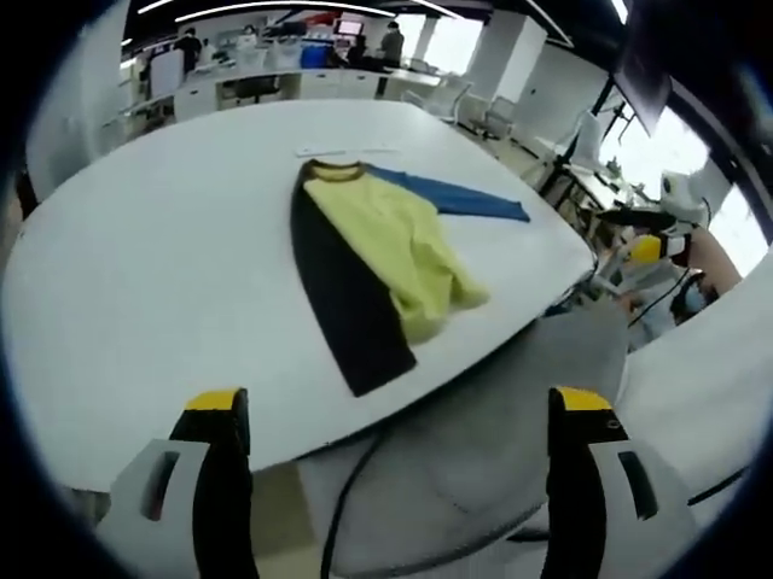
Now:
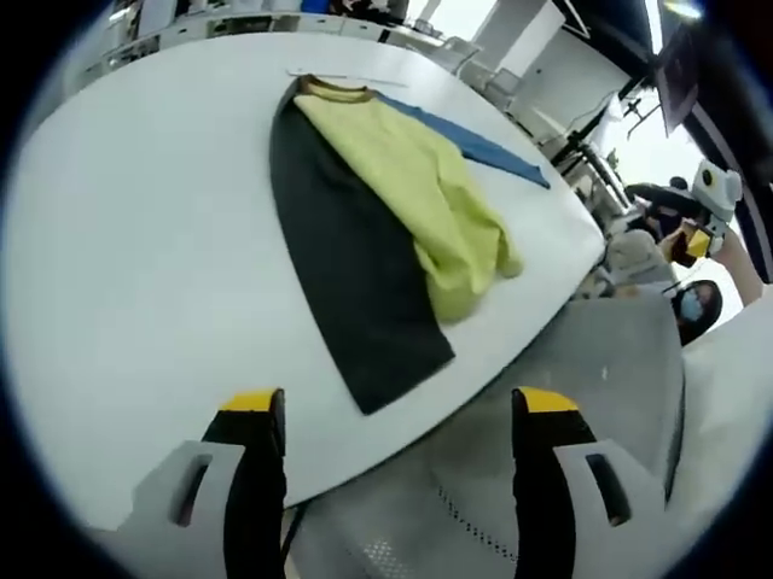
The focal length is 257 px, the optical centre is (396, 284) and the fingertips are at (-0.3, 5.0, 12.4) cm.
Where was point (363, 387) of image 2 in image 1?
[355, 380]
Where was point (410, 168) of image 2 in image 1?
[387, 234]
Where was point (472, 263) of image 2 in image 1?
[428, 302]
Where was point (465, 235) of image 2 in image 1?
[424, 283]
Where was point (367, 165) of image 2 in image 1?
[354, 237]
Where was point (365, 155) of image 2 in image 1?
[353, 228]
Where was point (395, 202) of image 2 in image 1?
[373, 263]
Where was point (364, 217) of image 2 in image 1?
[354, 273]
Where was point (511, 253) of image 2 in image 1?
[469, 290]
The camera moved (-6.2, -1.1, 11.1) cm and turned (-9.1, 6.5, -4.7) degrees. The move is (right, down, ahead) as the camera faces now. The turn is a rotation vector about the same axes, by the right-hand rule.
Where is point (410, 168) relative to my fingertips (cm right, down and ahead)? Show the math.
Match in image 1: (387, 234)
Lens distortion: small
Without the rotation = (387, 234) rotated by (9.1, -6.5, 4.7) degrees = (363, 187)
Disparity in x = 363 - 410 = -47 px
Pixels from centre = 363 - 396 = -33 px
Depth = (focal length * move right - pixels from centre * move ahead) / disparity = (257 * (-6.2) - (-33) * 11.1) / (-47) = (-1593.4 - (-366.3)) / (-47) = -1227.1 / (-47) = 26.1 cm
Right of the camera ≈ 1.5 cm
Down from the camera ≈ -12.7 cm
Offset = (right, down, depth) - fingertips = (1.5, -12.7, 26.1) - (-0.3, 5.0, 12.4) = (1.8, -17.7, 13.7) cm
Between the fingers? no
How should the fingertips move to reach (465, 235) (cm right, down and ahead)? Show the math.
Match in image 1: (424, 283)
Lens distortion: small
Without the rotation = (424, 283) rotated by (9.1, -6.5, 4.7) degrees = (397, 243)
Disparity in x = 397 - 465 = -68 px
Pixels from centre = 397 - 396 = 1 px
Depth = (focal length * move right - pixels from centre * move ahead) / disparity = (257 * (-6.2) - 1 * 11.1) / (-68) = (-1593.4 - 11.1) / (-68) = -1604.5 / (-68) = 23.6 cm
Right of the camera ≈ 6.5 cm
Down from the camera ≈ -4.6 cm
Offset = (right, down, depth) - fingertips = (6.5, -4.6, 23.6) - (-0.3, 5.0, 12.4) = (6.8, -9.6, 11.2) cm
Between the fingers? no
